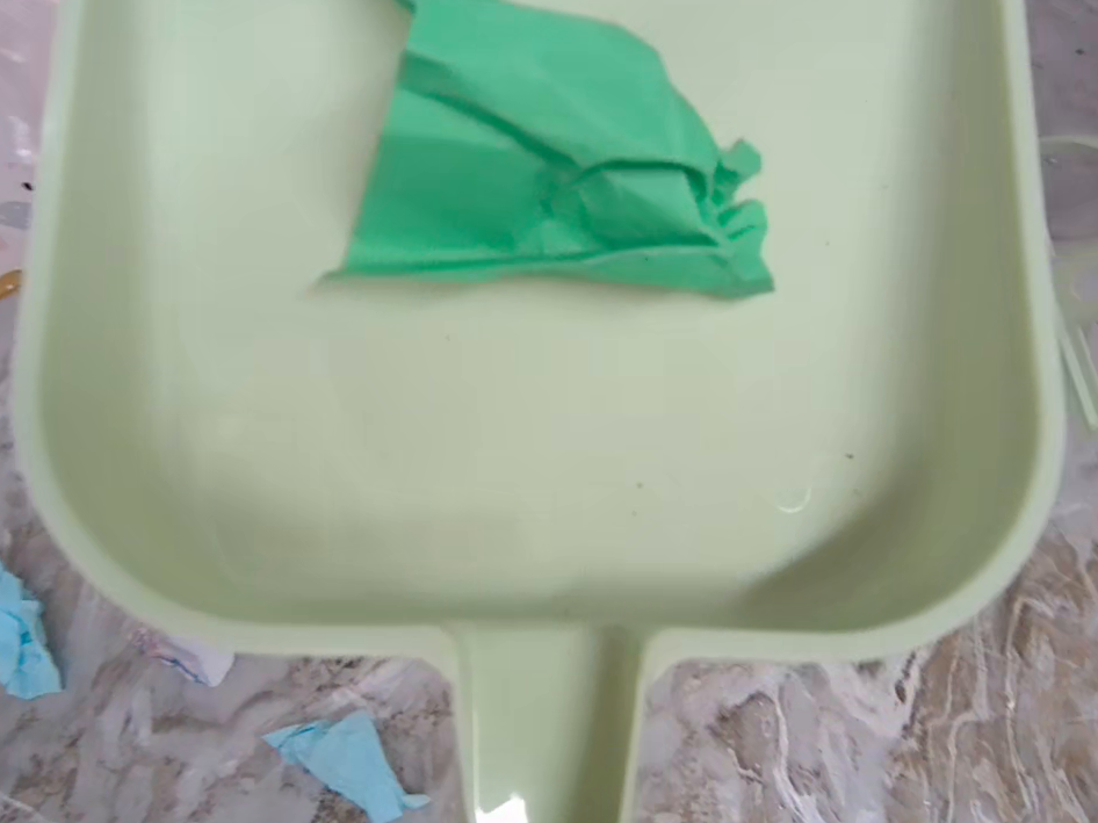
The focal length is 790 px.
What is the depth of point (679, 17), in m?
0.121
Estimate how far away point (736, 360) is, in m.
0.114
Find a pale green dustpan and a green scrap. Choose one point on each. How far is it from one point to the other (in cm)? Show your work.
Pale green dustpan: pixel (555, 486), depth ≈ 11.0 cm
Green scrap: pixel (547, 163), depth ≈ 11.4 cm
Difference in the image plane ≈ 4.4 cm
Depth difference = 11.4 - 11.0 = 0.4 cm
Straight-line distance = √(difference in the image plane² + depth difference²) = √(4.4² + 0.4²) = 4.4 cm
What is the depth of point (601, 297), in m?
0.114
